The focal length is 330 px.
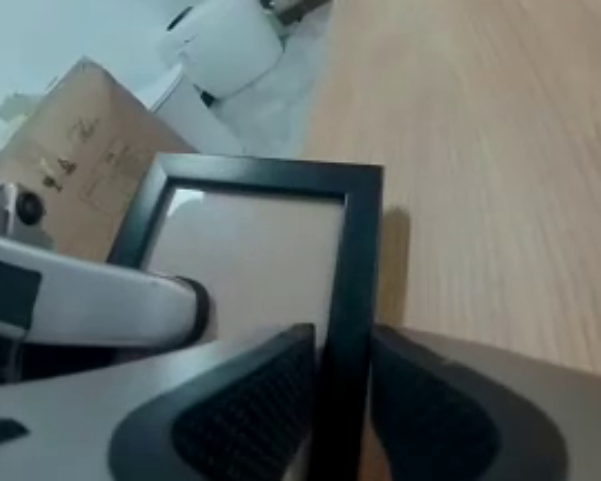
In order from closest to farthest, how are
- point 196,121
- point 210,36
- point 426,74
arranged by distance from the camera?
1. point 426,74
2. point 196,121
3. point 210,36

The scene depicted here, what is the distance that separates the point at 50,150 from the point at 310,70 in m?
1.095

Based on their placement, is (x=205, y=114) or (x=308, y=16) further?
(x=308, y=16)

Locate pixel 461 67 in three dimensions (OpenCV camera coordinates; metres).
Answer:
(0.091, -0.096, 0.159)

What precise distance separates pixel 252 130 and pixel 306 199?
1333 mm

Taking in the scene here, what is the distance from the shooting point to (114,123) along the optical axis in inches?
25.93

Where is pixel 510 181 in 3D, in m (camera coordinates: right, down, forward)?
(0.083, -0.021, 0.116)

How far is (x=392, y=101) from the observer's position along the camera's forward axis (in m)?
0.185

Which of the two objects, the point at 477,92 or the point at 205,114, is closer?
the point at 477,92

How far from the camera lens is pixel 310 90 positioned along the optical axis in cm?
122.9

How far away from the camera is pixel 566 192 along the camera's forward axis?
10.0cm

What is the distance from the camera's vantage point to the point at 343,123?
206 millimetres

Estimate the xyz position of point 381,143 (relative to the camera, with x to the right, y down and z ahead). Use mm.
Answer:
(44, -53, 175)

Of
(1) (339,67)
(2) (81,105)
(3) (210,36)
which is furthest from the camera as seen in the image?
(3) (210,36)

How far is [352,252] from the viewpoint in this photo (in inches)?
5.01

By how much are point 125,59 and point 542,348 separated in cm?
195.3

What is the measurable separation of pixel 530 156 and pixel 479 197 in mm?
28

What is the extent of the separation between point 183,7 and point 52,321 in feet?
7.814

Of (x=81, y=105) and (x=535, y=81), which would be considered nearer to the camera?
(x=535, y=81)

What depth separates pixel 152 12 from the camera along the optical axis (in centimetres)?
162.0

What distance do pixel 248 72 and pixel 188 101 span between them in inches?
27.47

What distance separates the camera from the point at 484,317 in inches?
4.13

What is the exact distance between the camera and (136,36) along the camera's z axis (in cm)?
154.2
